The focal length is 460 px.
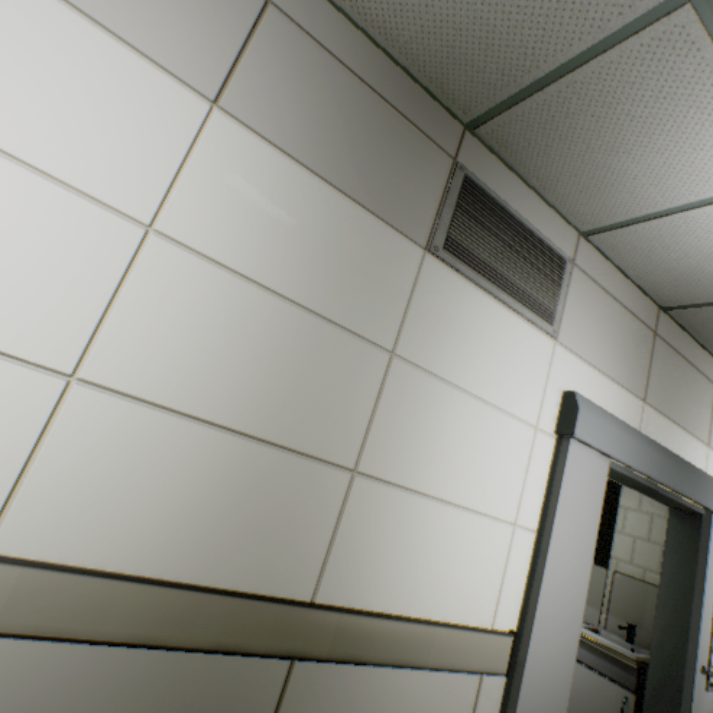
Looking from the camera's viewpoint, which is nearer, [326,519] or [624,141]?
[326,519]

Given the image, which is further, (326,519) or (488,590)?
(488,590)

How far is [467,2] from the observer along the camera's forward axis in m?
1.61

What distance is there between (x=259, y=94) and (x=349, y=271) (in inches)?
28.0

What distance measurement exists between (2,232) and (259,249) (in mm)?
713

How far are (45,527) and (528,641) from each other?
2.07 metres

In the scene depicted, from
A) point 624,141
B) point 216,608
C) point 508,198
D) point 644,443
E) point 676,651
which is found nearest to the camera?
point 216,608

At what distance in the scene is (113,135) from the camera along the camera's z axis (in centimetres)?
142

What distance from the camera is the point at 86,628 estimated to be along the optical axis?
132 centimetres

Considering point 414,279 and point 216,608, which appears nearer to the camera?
point 216,608

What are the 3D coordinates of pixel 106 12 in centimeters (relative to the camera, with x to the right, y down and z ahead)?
(-76, -106, 141)

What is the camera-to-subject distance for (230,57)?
161 cm

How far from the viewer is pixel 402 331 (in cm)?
197

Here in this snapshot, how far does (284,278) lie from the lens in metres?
1.69

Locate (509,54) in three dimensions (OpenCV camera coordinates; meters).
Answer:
(0.60, -1.19, 1.74)

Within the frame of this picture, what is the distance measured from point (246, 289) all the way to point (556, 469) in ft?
6.02

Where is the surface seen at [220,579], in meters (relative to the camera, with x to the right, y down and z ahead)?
(-0.44, 0.72, 1.56)

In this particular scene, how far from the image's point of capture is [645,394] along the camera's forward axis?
300 centimetres

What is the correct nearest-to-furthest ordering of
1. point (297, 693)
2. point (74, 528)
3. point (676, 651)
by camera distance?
point (74, 528), point (297, 693), point (676, 651)

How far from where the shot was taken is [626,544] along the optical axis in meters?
4.40

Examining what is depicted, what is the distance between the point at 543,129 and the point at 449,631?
2.24m

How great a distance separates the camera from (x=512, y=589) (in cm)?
227

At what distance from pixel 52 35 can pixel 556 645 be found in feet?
10.3
